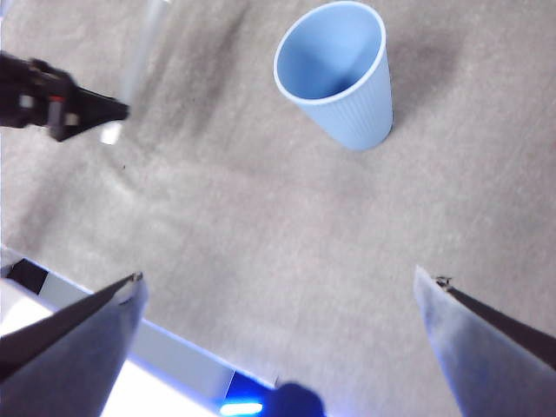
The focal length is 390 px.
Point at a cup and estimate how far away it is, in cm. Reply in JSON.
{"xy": [337, 73], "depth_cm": 35.4}
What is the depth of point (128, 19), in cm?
57.6
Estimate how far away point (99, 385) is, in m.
0.100
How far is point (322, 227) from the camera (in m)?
0.361
